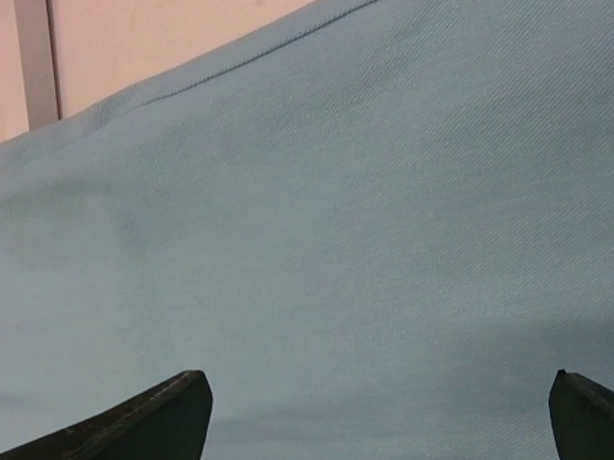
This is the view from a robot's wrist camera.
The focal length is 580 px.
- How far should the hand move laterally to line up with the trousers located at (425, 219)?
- Right by 21 millimetres.
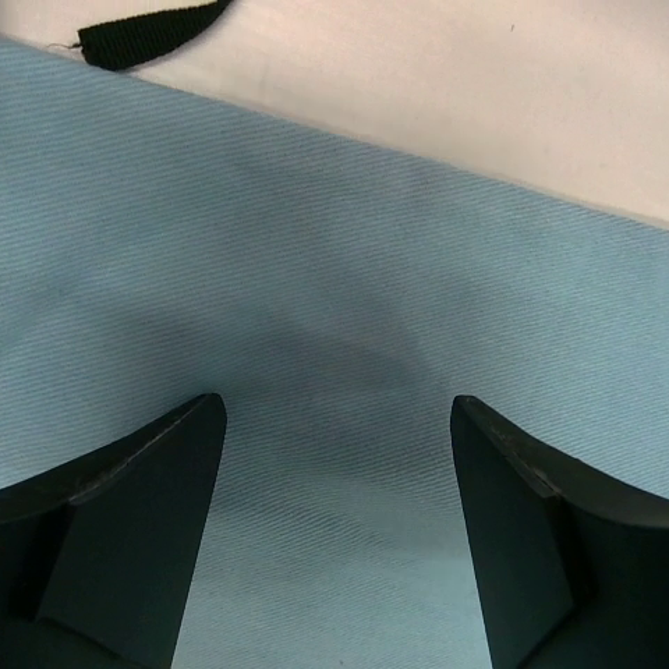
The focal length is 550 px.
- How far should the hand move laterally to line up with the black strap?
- Left by 43 millimetres.
